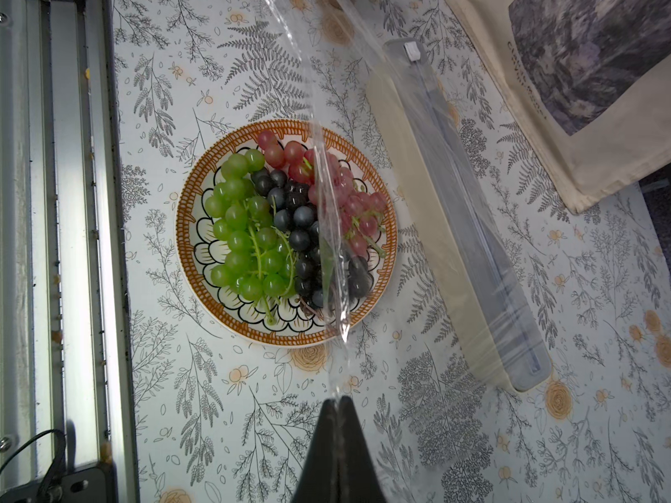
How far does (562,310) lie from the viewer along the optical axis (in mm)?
367

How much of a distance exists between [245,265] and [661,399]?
1.842ft

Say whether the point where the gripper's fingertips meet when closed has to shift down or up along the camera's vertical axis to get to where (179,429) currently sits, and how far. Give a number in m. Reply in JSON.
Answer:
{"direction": "down", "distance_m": 0.092}

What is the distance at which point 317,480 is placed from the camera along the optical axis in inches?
2.44

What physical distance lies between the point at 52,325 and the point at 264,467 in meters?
0.215

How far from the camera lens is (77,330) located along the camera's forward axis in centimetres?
23.8

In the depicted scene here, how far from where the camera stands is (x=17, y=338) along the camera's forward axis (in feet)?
0.742

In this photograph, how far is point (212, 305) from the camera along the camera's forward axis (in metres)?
0.234

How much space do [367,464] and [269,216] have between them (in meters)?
0.219

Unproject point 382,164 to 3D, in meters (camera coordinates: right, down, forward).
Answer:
(0.058, -0.098, 0.343)

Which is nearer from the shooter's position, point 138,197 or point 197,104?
point 138,197

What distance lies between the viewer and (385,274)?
0.903 ft

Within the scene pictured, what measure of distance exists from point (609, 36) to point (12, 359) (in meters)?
0.562

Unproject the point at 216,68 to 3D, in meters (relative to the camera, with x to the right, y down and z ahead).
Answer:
(-0.133, -0.191, 0.314)

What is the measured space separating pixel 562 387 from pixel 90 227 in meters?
0.539

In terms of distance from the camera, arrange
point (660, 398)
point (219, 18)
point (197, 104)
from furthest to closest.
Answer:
point (660, 398)
point (219, 18)
point (197, 104)

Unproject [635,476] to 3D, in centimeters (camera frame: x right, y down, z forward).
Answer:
(36.9, 25.8, 34.5)

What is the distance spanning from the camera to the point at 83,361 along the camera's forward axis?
0.235 m

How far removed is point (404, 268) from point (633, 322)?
1.147ft

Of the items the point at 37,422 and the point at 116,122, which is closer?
the point at 37,422

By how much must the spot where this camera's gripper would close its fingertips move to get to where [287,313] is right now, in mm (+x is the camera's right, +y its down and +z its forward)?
(-46, 4, 171)

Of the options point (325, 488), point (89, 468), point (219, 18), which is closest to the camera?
point (325, 488)

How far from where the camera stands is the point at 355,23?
1.231ft

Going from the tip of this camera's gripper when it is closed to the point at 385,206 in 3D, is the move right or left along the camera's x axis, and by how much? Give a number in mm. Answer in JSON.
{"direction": "right", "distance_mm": 52}

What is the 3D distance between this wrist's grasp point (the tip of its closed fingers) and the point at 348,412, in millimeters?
13

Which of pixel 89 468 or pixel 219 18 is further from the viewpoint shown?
pixel 219 18

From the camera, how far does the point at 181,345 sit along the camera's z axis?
0.253m
